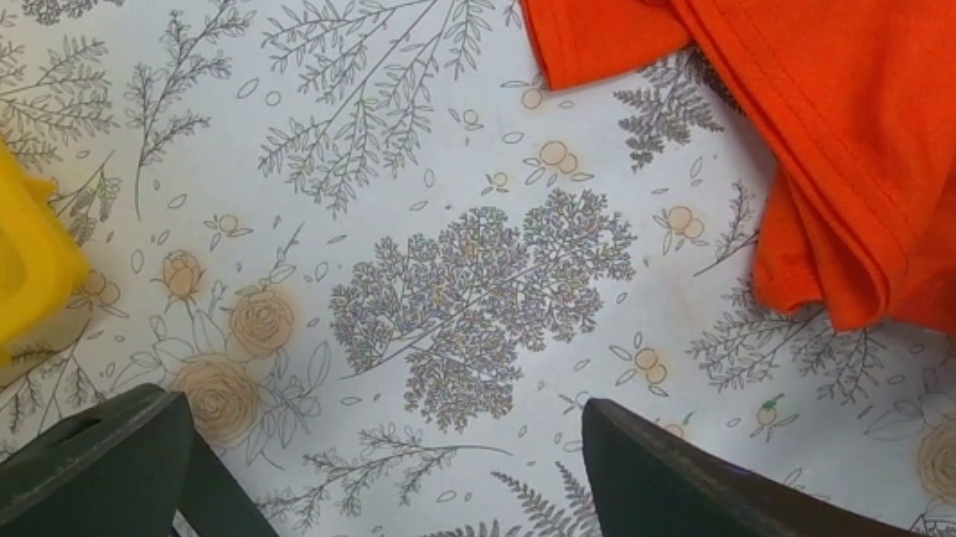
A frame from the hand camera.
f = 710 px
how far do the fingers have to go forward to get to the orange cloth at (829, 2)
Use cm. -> 18.0 centimeters
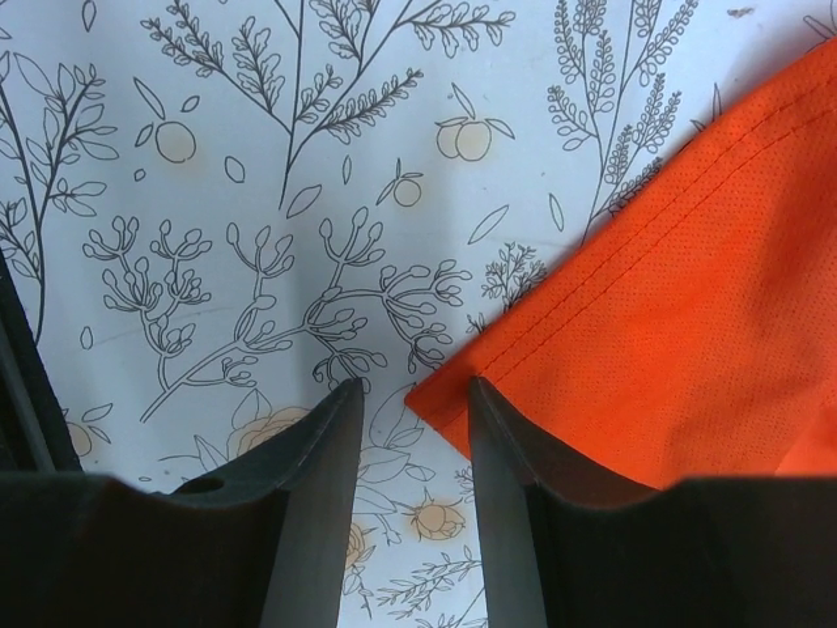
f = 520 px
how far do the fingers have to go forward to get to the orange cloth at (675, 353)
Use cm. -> 1.3 centimeters
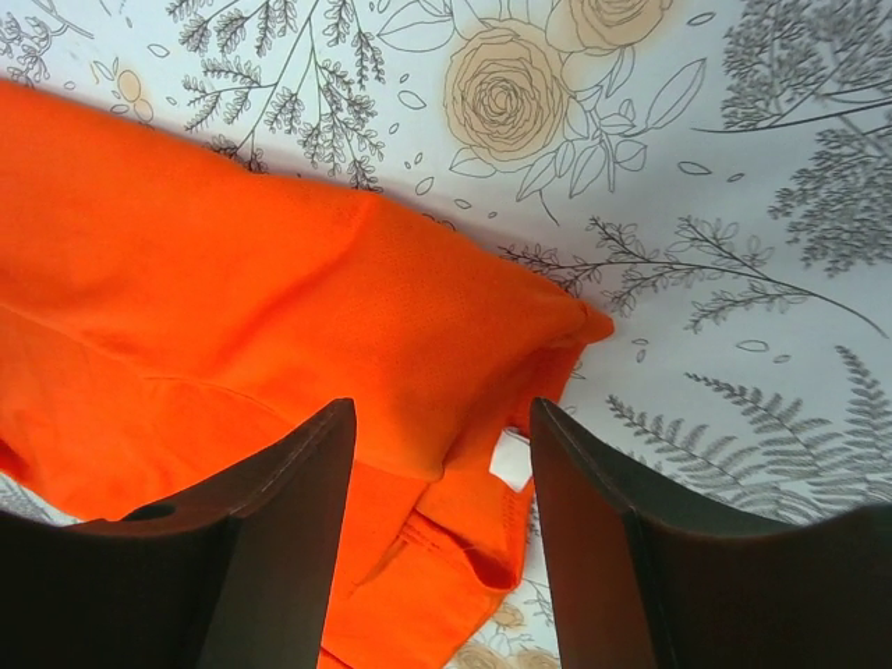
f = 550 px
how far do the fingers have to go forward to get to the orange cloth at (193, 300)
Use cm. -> 9.4 centimeters
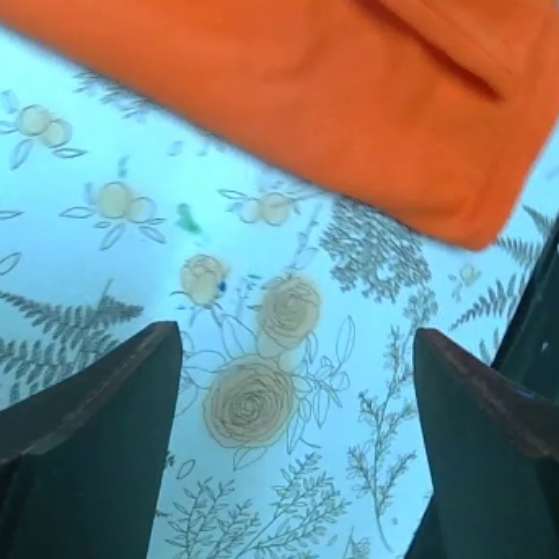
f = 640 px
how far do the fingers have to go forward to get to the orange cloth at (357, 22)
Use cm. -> 14.4 centimeters
